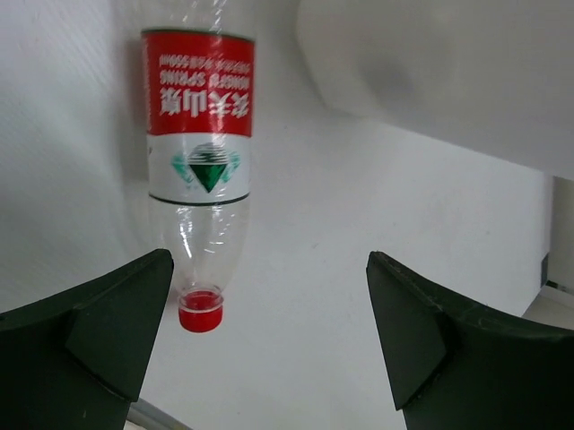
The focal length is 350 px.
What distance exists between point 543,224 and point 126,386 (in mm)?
831

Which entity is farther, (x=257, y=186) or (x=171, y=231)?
(x=257, y=186)

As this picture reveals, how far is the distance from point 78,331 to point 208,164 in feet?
0.43

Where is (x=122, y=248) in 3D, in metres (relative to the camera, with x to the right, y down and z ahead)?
(-0.111, 0.021, 0.246)

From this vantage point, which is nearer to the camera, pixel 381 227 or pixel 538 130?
pixel 538 130

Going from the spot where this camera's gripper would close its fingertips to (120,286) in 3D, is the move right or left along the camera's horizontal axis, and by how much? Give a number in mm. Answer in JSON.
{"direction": "left", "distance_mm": 42}

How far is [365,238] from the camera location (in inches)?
15.55

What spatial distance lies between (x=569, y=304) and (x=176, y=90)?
1081 mm

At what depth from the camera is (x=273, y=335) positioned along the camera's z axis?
35.9 centimetres

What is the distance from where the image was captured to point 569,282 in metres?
0.84

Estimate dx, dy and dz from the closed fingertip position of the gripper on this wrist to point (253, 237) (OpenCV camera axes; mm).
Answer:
(-18, 0, 158)

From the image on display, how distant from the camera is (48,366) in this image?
72 mm

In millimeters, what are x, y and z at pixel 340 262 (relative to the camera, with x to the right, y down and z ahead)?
(65, 47, 383)

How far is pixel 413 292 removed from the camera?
0.319 feet

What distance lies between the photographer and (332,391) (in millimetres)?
452

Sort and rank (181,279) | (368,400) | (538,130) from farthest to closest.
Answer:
(368,400) → (181,279) → (538,130)

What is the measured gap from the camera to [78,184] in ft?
0.72

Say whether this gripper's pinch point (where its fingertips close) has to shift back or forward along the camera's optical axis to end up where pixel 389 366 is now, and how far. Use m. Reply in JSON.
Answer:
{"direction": "back", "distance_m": 0.030}

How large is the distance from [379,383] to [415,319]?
48.6 centimetres

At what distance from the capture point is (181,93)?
0.18 meters

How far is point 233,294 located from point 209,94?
184 millimetres

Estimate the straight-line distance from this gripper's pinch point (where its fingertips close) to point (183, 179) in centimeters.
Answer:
8.0

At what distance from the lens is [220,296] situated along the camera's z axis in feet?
0.85

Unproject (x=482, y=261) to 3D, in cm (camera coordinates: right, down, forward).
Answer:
(34.3, 7.2, 59.1)

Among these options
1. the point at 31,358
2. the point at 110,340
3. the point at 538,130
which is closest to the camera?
the point at 31,358

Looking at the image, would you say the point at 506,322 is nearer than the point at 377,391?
Yes

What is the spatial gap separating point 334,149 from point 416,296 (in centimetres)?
25.0
